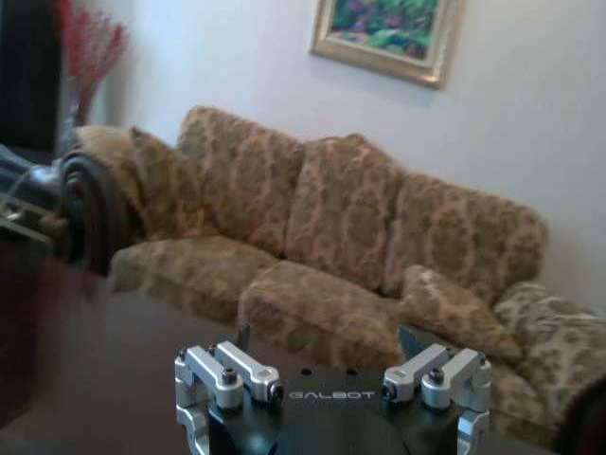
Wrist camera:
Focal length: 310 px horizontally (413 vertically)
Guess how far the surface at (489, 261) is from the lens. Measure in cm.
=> 157 cm.
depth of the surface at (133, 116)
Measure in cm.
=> 224 cm.
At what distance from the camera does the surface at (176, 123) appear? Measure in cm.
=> 219 cm.
